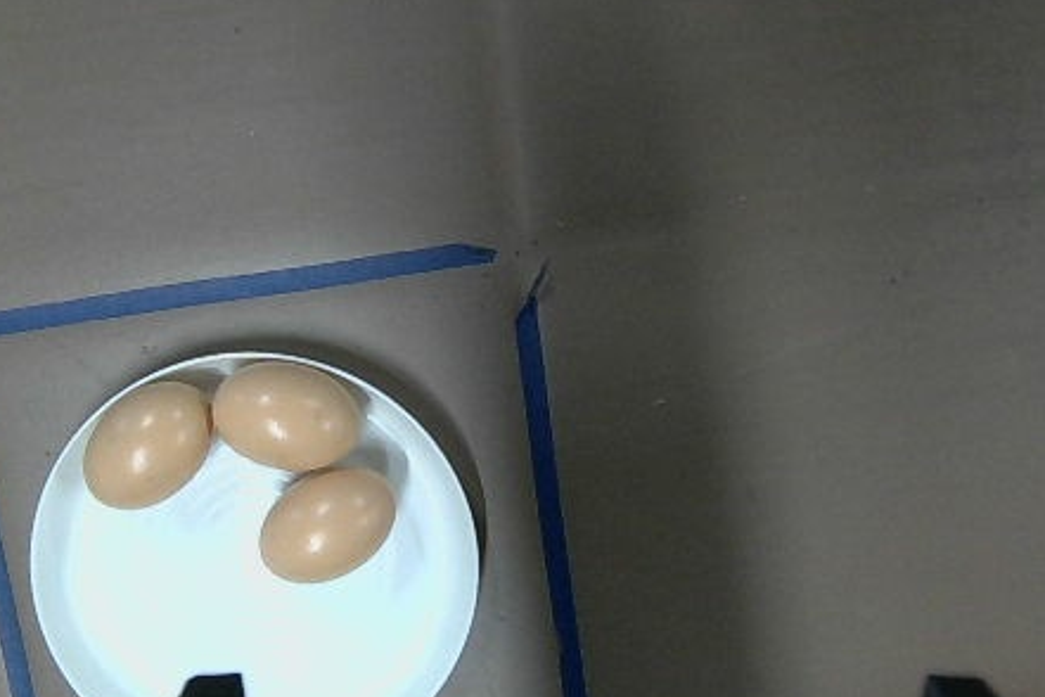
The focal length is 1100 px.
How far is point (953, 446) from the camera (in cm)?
46.5
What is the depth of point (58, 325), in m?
0.45
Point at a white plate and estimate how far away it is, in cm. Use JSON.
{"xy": [159, 596], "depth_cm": 46.5}
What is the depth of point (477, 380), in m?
0.46
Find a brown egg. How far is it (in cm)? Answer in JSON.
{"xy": [285, 416], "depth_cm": 42.1}
